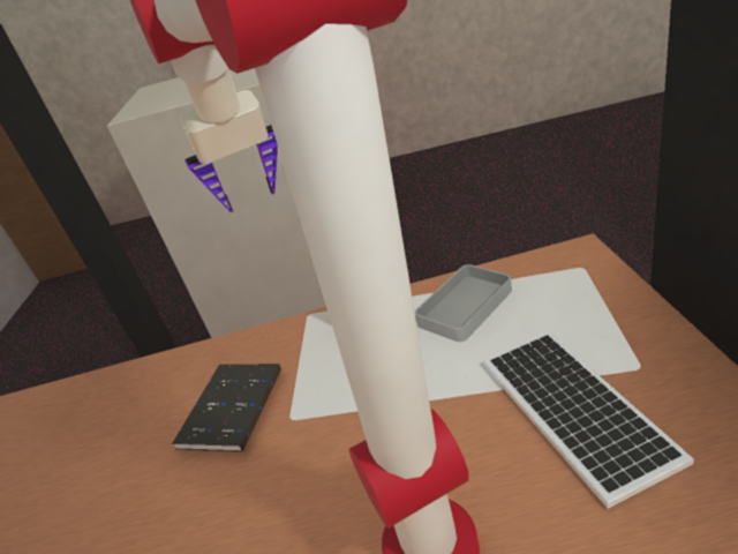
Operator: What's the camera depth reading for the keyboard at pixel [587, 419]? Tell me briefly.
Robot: 30.5 inches, roughly.
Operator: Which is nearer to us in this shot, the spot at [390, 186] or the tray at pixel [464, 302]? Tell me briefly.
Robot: Looks like the spot at [390, 186].
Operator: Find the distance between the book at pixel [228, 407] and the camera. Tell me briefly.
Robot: Close to 37.8 inches.
